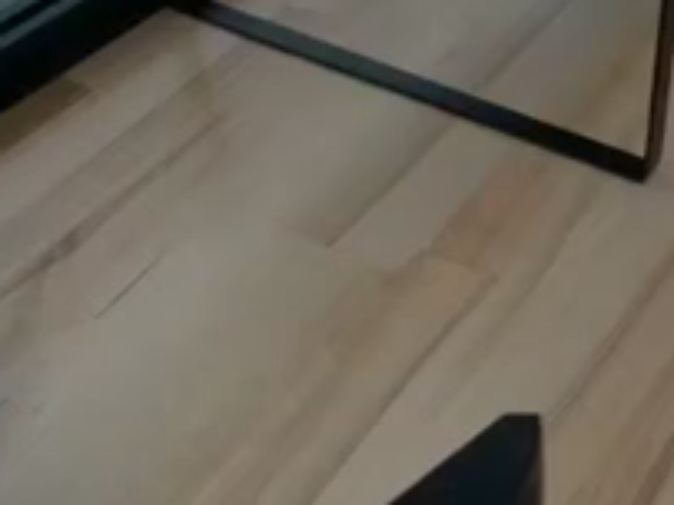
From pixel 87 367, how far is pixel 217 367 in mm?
34

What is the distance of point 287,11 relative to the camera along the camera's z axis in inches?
16.99

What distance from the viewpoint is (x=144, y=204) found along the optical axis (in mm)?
354

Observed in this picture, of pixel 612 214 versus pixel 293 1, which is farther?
pixel 293 1

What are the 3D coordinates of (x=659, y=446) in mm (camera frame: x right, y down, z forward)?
(81, 49, 261)

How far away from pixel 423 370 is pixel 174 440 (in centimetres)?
6.4

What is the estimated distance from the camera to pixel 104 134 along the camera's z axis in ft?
1.259

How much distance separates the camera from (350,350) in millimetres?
299

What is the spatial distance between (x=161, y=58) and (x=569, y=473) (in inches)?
9.06

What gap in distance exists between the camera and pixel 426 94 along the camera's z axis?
0.384 m

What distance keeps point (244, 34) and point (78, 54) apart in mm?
58

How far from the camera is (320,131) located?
37.3cm

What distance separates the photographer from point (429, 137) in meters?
0.366

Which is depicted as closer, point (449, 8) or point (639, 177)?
point (639, 177)

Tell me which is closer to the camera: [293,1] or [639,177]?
[639,177]

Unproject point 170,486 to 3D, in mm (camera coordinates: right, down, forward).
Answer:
(-38, 57, 274)

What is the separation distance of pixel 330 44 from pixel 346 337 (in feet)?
0.489

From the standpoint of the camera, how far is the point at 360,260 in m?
0.325

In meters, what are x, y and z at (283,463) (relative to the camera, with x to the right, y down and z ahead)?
(-0.012, 0.052, 0.274)

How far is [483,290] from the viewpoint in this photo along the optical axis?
12.19 inches

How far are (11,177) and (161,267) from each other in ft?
0.224
